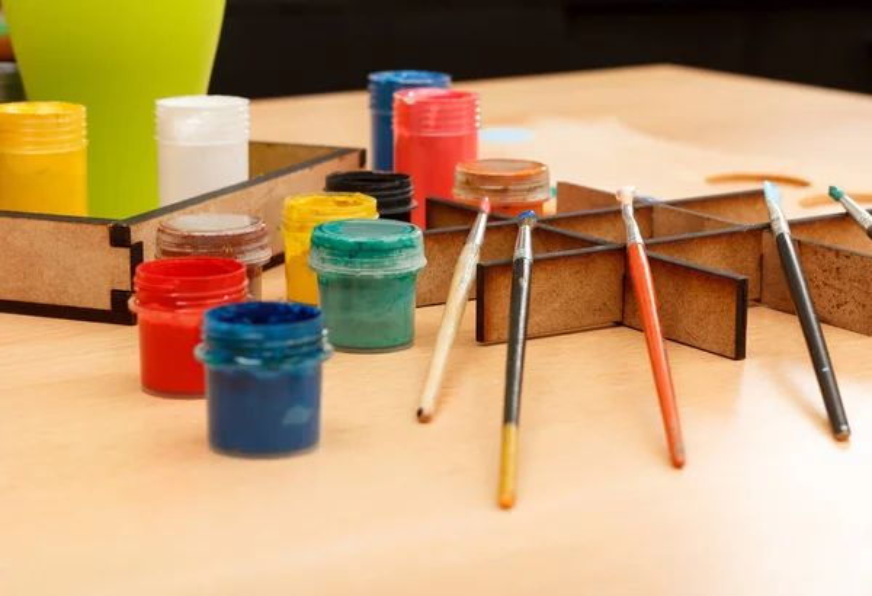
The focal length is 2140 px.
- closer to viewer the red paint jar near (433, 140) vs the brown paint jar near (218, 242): the brown paint jar
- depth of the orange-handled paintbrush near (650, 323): 65.5 cm
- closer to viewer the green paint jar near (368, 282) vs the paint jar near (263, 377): the paint jar
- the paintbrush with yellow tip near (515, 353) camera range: 63.4 cm
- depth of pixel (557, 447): 60.4 cm
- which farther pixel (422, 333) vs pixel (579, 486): pixel (422, 333)
